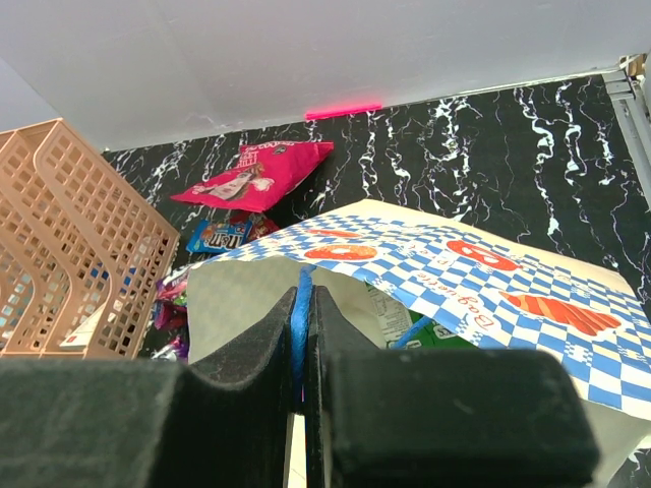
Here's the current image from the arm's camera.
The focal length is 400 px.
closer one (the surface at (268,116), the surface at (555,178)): The surface at (555,178)
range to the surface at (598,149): 564 millimetres
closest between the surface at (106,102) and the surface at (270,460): The surface at (270,460)
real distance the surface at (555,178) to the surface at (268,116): 569 millimetres
